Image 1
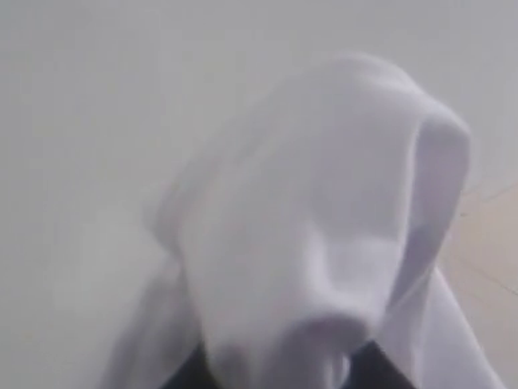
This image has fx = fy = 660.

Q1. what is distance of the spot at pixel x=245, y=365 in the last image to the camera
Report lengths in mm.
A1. Roughly 88mm.

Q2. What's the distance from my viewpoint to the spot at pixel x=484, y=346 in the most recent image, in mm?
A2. Roughly 870mm.

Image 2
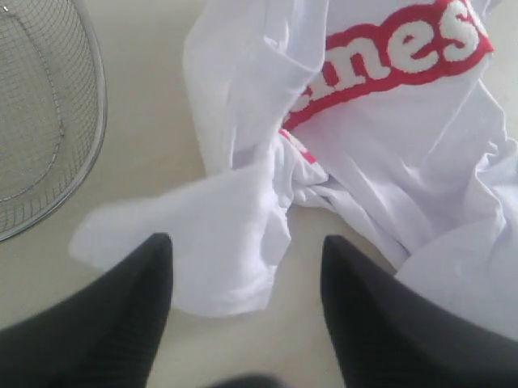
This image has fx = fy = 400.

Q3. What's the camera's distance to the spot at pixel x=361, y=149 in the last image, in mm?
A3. Roughly 364mm.

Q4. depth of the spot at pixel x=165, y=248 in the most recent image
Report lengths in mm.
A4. Roughly 108mm.

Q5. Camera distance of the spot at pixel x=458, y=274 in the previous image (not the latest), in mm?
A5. Roughly 996mm.

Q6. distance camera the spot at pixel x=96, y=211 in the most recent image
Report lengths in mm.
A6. Roughly 334mm.

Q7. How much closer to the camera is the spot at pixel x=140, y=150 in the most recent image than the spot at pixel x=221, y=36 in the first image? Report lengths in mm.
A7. 220mm.

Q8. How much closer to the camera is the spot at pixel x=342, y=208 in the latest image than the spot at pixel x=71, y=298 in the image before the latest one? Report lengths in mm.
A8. 251mm.

